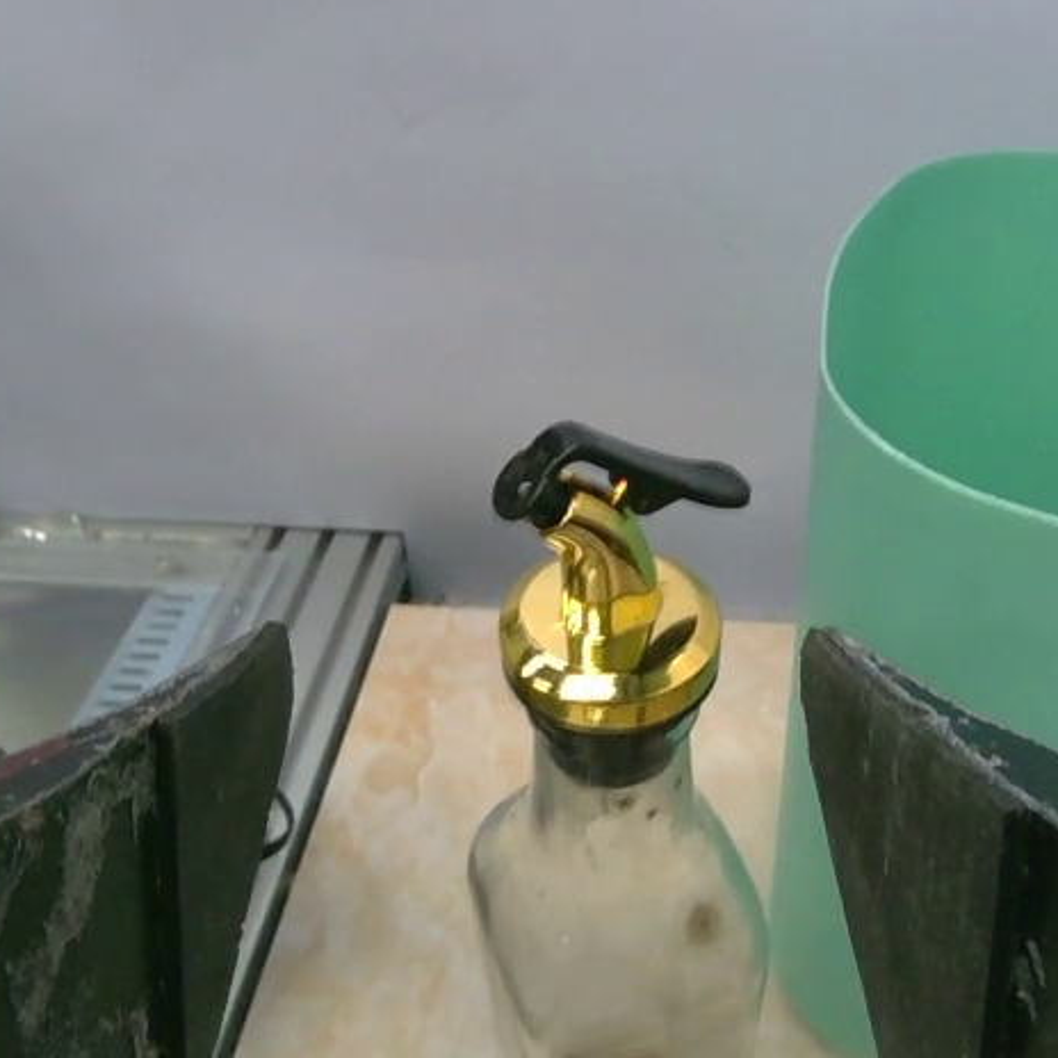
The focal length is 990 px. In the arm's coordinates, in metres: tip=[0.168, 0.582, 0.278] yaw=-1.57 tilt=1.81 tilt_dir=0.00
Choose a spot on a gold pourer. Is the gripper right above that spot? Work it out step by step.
Gold pourer: pixel (612, 625)
Where the gripper would land: (546, 653)
Offset right in the picture ≈ 0.010 m
Offset up in the picture ≈ 0.002 m
Picture right, in the arm's axes = (cos(yaw), sin(yaw)) = (cos(-1.57), sin(-1.57)) = (0.001, -1.000)
Picture up, in the arm's axes = (-sin(yaw), cos(yaw)) = (1.000, 0.001)
Move = offset right · picture right + offset up · picture up = 0.010 · (0.001, -1.000) + 0.002 · (1.000, 0.001) = (0.002, -0.010) m
Goal = tip + move = (0.168, 0.582) + (0.002, -0.010) = (0.170, 0.572) m
Distance to move = √(0.002² + (-0.010)²) = 0.010 m
Lined up (within 0.02 m)? 0.010 < 0.02, so yes
